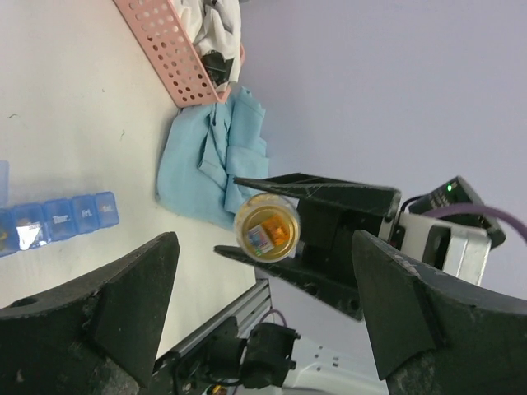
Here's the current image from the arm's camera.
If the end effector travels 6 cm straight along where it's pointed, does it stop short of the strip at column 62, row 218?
Yes
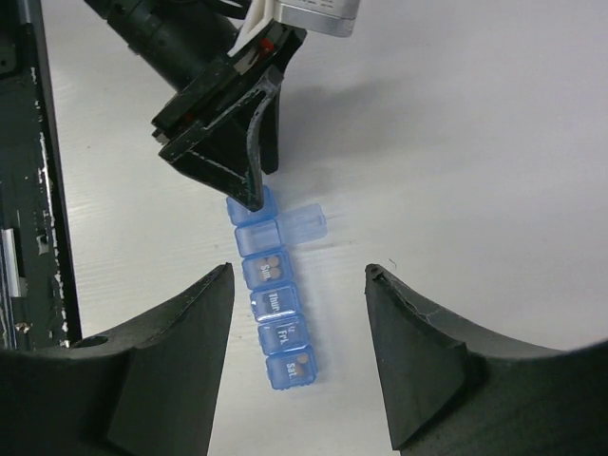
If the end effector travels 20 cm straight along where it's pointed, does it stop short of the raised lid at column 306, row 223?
No
